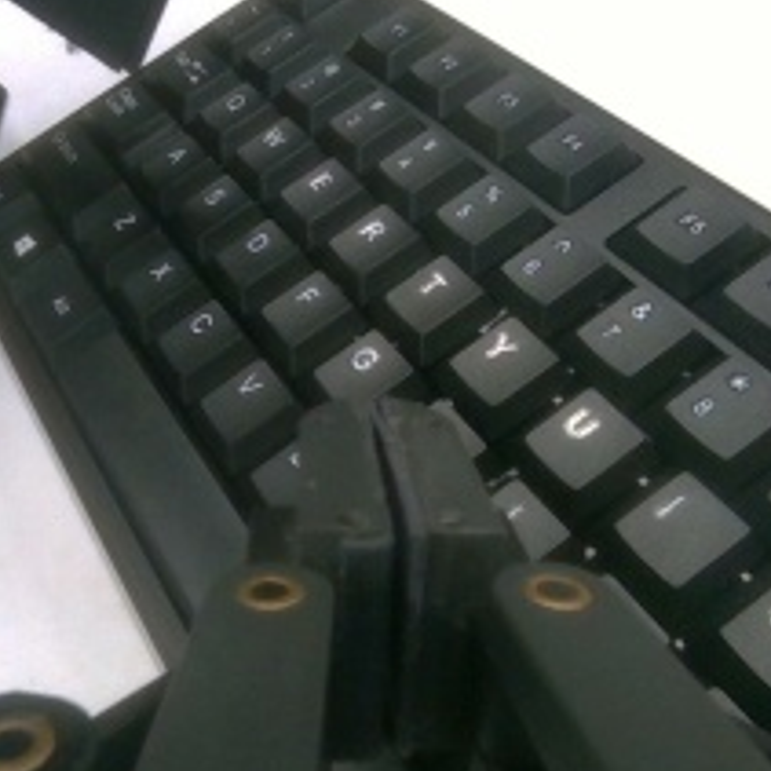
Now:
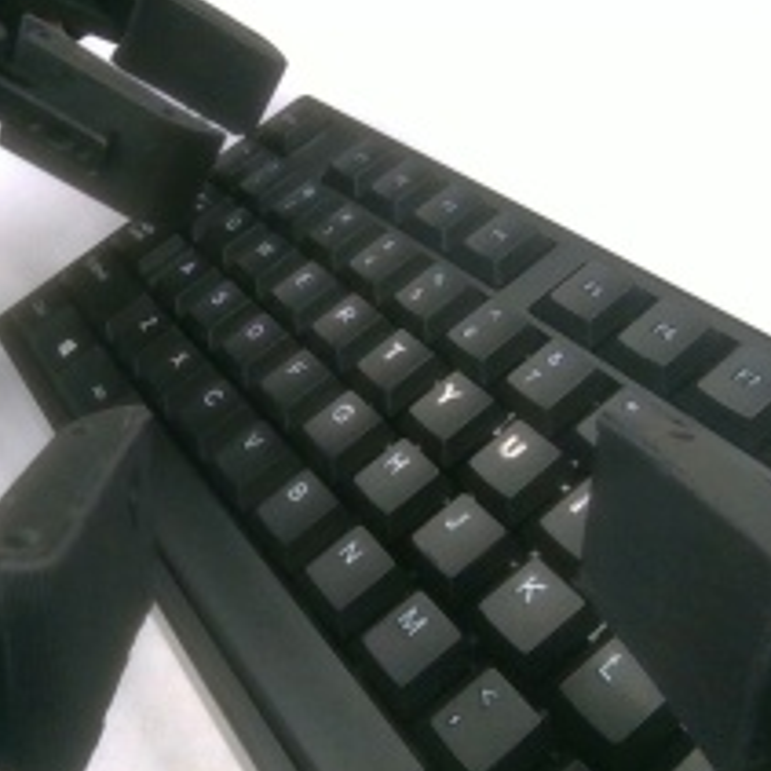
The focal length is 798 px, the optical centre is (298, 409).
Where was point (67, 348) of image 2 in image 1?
[24, 246]
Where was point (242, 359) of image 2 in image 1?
[241, 279]
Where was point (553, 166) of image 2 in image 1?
[629, 60]
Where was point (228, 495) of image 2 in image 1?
[215, 449]
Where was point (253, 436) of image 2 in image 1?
[250, 379]
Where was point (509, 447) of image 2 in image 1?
[577, 424]
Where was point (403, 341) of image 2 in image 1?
[445, 272]
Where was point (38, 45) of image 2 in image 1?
moved
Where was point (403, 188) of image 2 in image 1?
[451, 73]
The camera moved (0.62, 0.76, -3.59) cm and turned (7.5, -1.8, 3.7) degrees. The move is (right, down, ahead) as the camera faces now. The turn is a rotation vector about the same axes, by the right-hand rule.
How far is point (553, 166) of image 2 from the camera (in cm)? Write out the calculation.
Same point in image 1: (629, 60)
Lens distortion: small
Corrected for the turn = (629, 60) rotated by (-7.5, 1.8, -3.7) degrees = (623, 154)
Shift in x = 623 − 553 = 70 px
Pixels from centre = 623 − 298 = 325 px
Depth = (focal length × move right − pixels from centre × move ahead) ÷ shift = (798 × 0.62 − 325 × (-3.59)) ÷ 70 = (494.76 − (-1166.75)) ÷ 70 = 1661.51 ÷ 70 = 23.7 cm
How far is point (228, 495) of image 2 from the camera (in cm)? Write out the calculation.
Same point in image 1: (215, 449)
Lens distortion: small
Corrected for the turn = (215, 449) rotated by (-7.5, 1.8, -3.7) degrees = (245, 559)
Shift in y = 559 − 495 = 64 px
Pixels from centre = 559 − 409 = 150 px
Depth = (focal length × move down − pixels from centre × move ahead) ÷ shift = (798 × 0.76 − 150 × (-3.59)) ÷ 64 = (606.48 − (-538.5)) ÷ 64 = 1144.98 ÷ 64 = 17.9 cm
